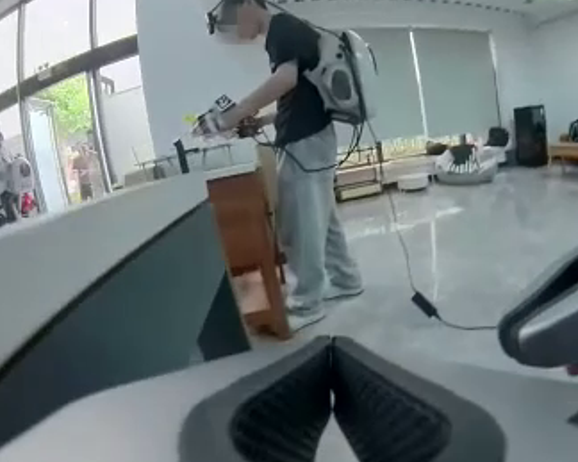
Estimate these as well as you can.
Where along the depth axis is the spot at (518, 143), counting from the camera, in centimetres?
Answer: Approximately 349 centimetres
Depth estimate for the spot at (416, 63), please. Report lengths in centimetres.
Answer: Approximately 334 centimetres
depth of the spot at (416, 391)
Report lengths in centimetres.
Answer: Approximately 7 centimetres
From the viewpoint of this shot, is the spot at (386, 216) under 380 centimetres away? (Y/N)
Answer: Y
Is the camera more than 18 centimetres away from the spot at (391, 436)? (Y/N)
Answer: N
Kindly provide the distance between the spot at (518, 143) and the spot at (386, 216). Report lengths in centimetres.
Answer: Approximately 336 centimetres
